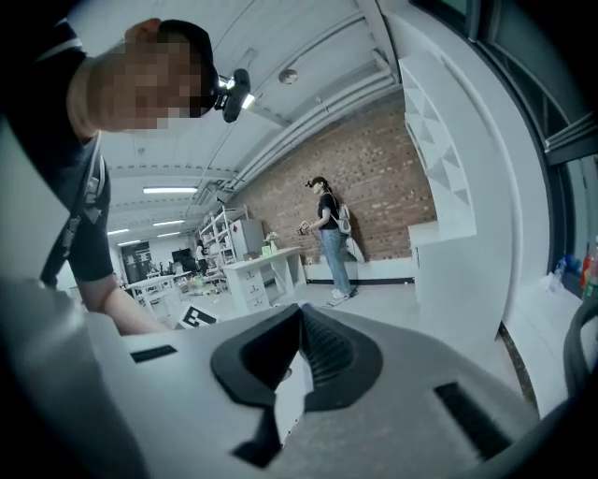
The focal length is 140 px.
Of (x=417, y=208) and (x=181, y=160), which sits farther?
(x=181, y=160)

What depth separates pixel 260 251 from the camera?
9.789 ft

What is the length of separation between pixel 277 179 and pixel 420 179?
2414 millimetres

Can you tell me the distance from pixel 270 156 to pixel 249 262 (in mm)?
1916

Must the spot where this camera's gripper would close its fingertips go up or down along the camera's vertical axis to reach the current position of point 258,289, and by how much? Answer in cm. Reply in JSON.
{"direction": "down", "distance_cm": 67.0}

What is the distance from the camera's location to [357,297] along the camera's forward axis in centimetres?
163.9

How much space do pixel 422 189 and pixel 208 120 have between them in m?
3.02

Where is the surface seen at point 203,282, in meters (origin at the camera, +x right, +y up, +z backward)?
(-3.127, -1.516, -3.866)

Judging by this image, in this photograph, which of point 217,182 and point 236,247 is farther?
point 217,182

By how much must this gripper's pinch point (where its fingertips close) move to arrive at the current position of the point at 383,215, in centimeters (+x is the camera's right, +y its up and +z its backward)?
(108.3, 30.2, -156.4)

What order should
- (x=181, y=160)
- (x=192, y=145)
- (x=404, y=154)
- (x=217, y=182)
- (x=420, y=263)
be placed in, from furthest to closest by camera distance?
1. (x=217, y=182)
2. (x=181, y=160)
3. (x=192, y=145)
4. (x=404, y=154)
5. (x=420, y=263)

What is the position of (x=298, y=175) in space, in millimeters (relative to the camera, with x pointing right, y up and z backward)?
(-40, 1051, -2381)

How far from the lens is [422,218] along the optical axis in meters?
1.37

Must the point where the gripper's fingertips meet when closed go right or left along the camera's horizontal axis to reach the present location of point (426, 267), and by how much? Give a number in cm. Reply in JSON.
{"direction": "right", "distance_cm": 70.5}

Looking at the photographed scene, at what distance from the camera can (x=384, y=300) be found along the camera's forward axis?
138.7cm

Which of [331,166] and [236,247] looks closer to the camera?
[331,166]

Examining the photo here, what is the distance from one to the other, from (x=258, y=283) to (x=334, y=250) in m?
1.08

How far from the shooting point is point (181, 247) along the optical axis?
4.83 m

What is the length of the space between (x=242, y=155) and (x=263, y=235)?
182.6 cm

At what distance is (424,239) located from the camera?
0.69 meters

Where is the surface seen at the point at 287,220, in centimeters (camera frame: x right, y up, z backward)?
(-26.3, 28.3, -272.2)

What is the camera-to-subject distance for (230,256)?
339.1cm

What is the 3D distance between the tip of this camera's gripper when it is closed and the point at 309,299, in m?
2.04

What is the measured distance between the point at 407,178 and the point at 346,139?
1.01 metres

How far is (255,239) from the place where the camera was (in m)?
2.95

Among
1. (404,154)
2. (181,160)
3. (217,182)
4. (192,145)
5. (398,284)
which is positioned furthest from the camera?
(217,182)

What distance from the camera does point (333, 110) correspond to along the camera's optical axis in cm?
152.3
